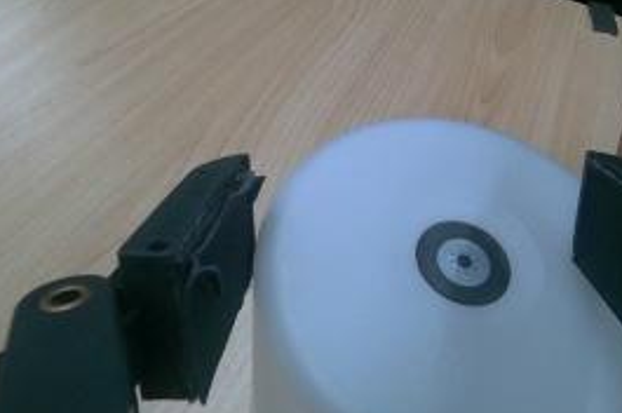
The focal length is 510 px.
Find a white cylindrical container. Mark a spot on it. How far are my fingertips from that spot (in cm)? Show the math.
Where the fingertips would meet: at (405, 193), depth ≈ 11.4 cm
White cylindrical container: at (440, 332), depth ≈ 7.8 cm
Forward = object depth - fingertip depth = 7.8 - 11.4 = -3.6 cm
Right of the fingertips ≈ 0.2 cm
Down from the fingertips ≈ 1.9 cm
Straight-line distance = √(forward² + right² + down²) = √((-3.6)² + 0.2² + 1.9²) = 4.1 cm
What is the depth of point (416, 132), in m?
0.108
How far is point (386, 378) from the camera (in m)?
0.072
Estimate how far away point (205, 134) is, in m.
0.275
